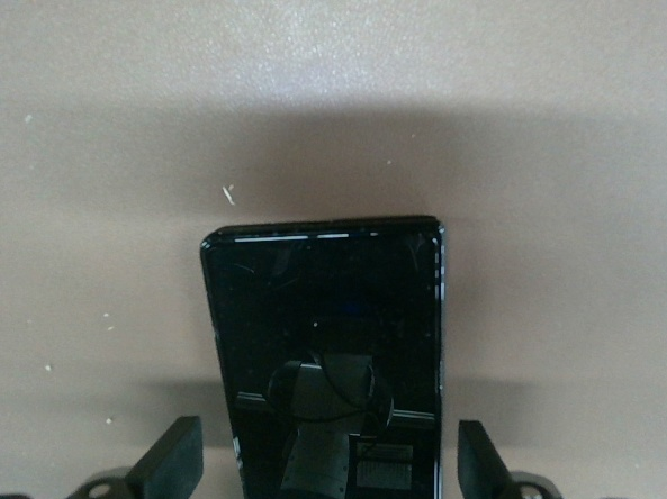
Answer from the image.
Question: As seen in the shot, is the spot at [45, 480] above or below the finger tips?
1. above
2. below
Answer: 2

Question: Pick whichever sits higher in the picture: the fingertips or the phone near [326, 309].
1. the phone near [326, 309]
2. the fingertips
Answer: 1

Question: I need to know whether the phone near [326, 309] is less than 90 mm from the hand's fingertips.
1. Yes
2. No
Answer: 1

